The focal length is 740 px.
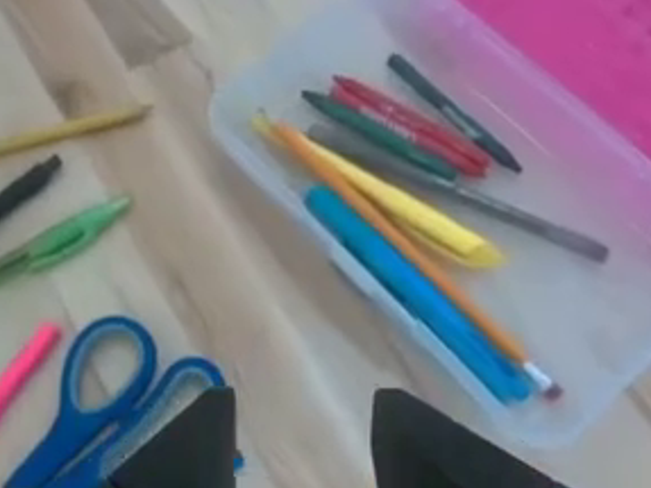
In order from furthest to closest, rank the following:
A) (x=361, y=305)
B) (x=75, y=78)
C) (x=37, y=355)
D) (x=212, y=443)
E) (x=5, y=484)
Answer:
1. (x=75, y=78)
2. (x=361, y=305)
3. (x=37, y=355)
4. (x=5, y=484)
5. (x=212, y=443)

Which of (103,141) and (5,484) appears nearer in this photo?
(5,484)

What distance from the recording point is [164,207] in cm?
35.8

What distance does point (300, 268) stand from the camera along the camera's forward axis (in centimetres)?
35.1

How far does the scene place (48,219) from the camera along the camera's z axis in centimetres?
35.0

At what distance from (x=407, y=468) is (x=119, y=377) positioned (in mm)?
256

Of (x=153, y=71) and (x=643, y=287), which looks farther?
(x=153, y=71)

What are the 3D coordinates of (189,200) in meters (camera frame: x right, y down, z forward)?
(-0.068, -0.021, 0.361)

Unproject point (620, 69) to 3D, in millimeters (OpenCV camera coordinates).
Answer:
(151, -90, 409)

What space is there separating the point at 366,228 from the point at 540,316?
89 mm

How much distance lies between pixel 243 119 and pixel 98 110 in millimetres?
76

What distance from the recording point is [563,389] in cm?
33.5

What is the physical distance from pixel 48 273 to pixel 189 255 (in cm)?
6.8

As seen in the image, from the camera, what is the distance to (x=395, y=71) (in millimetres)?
390

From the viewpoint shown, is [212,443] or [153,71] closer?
[212,443]

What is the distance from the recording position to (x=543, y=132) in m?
0.376

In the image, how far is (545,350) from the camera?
1.121 ft

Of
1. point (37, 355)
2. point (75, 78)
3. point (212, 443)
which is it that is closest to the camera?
point (212, 443)

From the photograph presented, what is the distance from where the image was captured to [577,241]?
14.25 inches

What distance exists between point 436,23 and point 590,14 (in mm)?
94

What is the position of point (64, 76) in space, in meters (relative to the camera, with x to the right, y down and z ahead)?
(-0.139, -0.089, 0.385)

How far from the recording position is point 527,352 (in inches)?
13.37

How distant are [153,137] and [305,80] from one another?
8.5 centimetres
